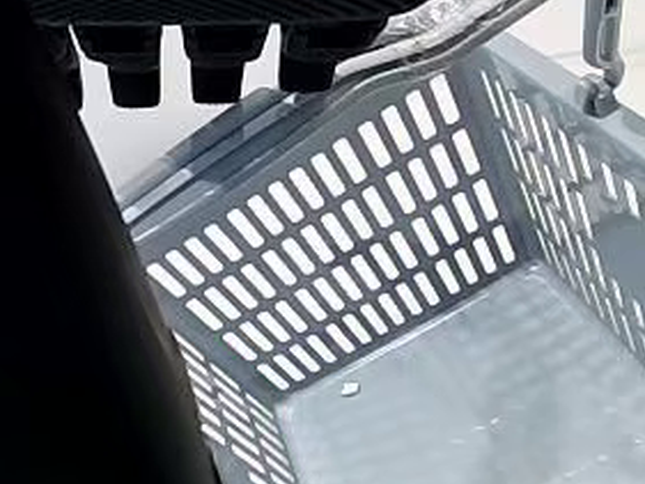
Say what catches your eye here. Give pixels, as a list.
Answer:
- basket (547,466)

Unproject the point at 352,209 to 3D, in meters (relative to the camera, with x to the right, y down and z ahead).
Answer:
(0.017, -0.021, 0.448)

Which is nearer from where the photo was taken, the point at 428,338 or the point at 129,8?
the point at 129,8

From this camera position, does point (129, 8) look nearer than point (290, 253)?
Yes

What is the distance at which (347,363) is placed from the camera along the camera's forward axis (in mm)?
511

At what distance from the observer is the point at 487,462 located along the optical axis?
430mm

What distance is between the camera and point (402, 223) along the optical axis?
1.474ft

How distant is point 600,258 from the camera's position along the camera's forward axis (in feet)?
1.259

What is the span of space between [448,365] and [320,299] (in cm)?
9.3

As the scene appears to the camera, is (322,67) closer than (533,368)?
Yes

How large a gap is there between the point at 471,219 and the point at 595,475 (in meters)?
0.163

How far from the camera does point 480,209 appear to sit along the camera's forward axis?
0.462 m

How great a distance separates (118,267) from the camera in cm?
5.5

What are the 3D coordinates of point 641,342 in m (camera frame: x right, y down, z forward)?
(0.160, 0.052, 0.400)

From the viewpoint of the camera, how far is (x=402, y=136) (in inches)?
16.85

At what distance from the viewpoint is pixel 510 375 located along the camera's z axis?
459mm

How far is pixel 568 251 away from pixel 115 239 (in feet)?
1.299

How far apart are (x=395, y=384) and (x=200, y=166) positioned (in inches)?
8.66
